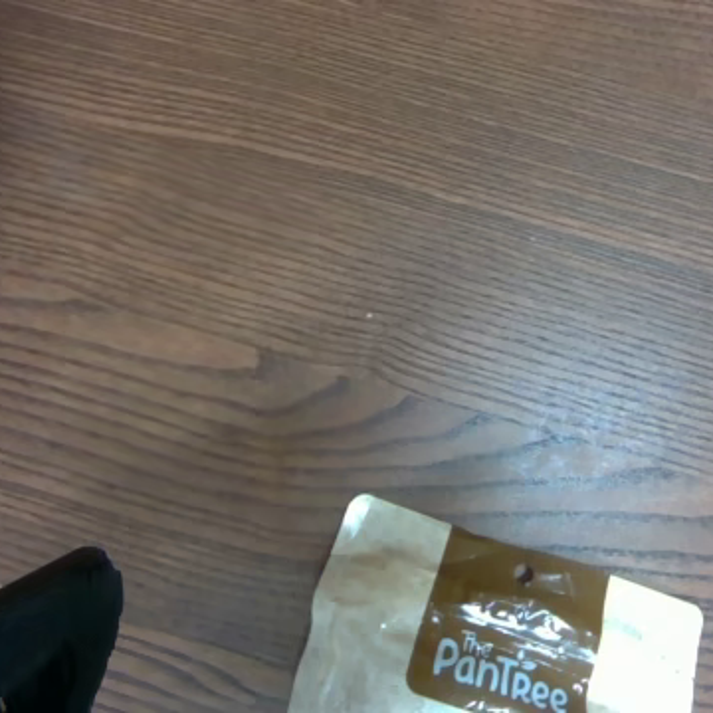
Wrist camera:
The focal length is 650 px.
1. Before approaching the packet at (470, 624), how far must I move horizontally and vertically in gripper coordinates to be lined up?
Shift 0.4 inches right and 5.1 inches down.
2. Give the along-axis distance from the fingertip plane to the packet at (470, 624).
Around 4.2 inches forward.
